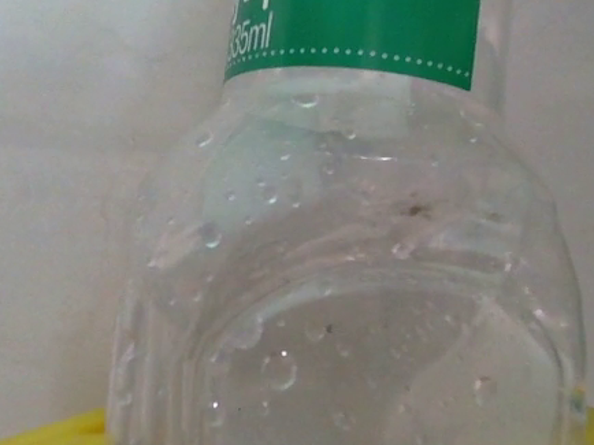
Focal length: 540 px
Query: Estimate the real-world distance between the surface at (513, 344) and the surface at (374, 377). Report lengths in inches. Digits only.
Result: 0.7
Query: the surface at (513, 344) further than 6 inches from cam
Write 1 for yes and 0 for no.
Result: 0
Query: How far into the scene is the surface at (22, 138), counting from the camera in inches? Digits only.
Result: 4.0
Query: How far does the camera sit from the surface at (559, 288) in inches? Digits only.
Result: 4.6
